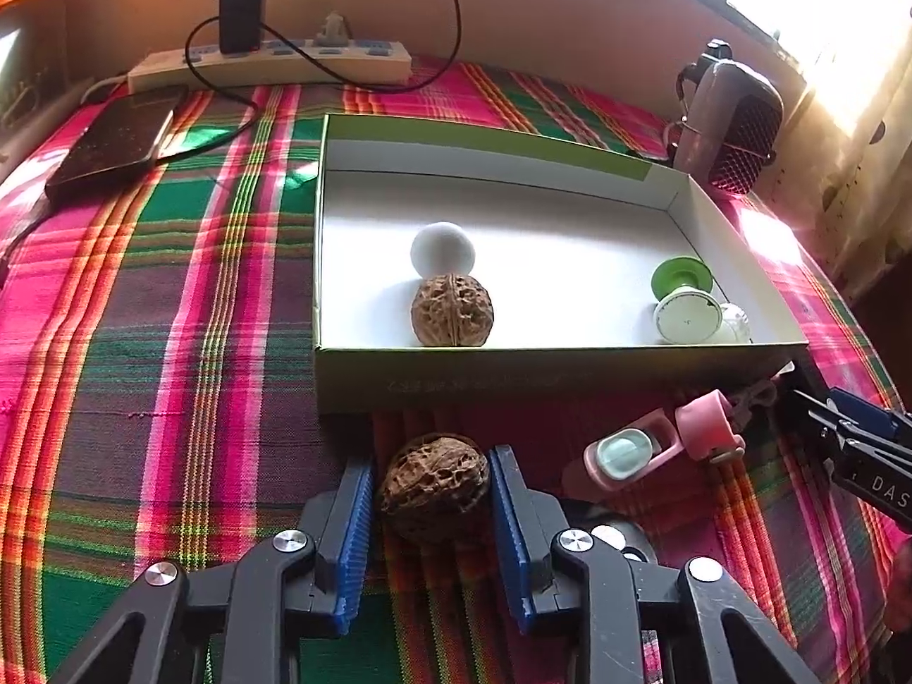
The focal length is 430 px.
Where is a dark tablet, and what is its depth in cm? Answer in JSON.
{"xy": [120, 144], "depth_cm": 19.6}
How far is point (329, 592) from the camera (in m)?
0.070
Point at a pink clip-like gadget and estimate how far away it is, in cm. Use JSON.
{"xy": [662, 443], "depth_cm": 13.2}
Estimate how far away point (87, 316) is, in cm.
13.9
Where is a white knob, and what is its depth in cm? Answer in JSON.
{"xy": [441, 249], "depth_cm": 16.3}
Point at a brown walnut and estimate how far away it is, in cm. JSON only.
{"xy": [433, 489], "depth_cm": 10.3}
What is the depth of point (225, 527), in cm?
10.8
